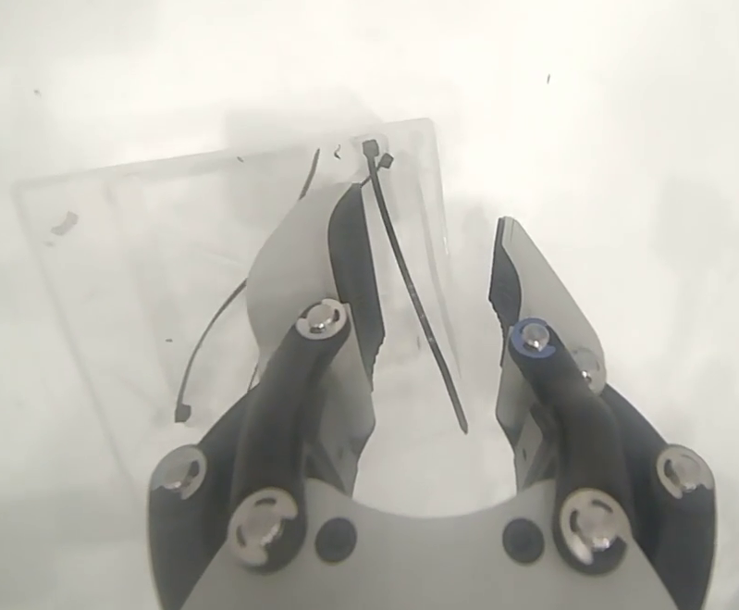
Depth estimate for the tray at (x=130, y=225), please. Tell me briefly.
The camera is 5.6 in from the tray at (x=130, y=225).

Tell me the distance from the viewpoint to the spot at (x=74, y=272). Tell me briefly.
Roughly 5.7 in from the viewpoint.

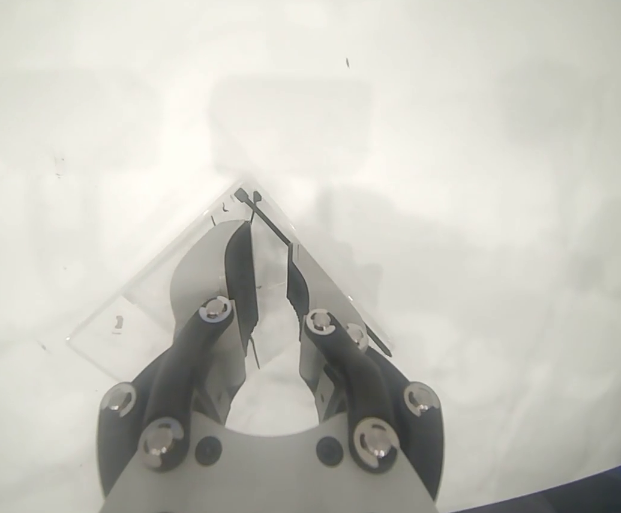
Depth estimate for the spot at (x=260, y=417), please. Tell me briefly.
The camera is 7.0 in from the spot at (x=260, y=417).

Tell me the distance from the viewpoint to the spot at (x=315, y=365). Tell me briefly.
Roughly 3.3 in from the viewpoint.

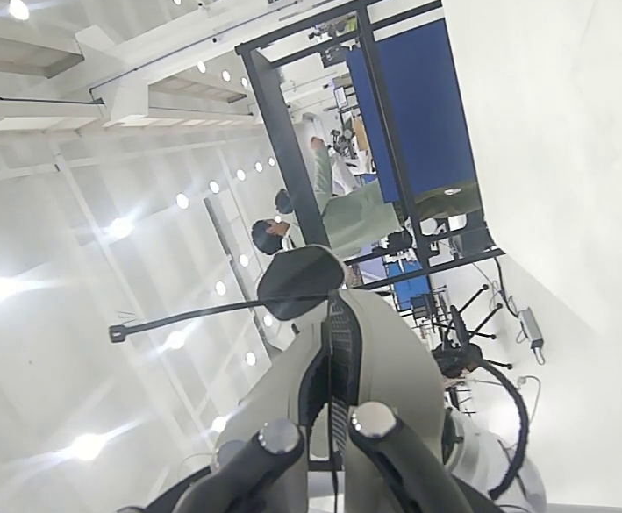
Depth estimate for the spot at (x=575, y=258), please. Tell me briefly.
The camera is 15.4 in from the spot at (x=575, y=258).

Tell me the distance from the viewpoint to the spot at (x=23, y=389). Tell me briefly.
Roughly 129.0 in from the viewpoint.

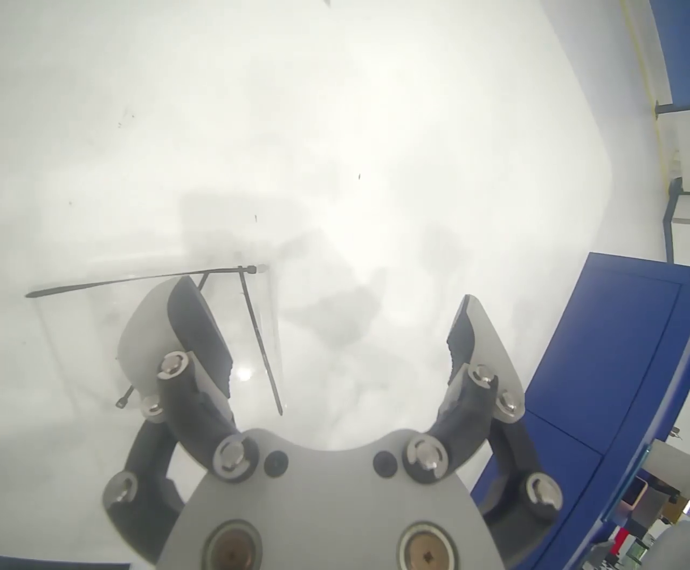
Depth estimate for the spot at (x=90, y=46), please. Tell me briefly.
The camera is 4.2 in from the spot at (x=90, y=46).

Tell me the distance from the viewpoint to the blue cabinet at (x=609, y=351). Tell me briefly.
Roughly 14.8 in from the viewpoint.

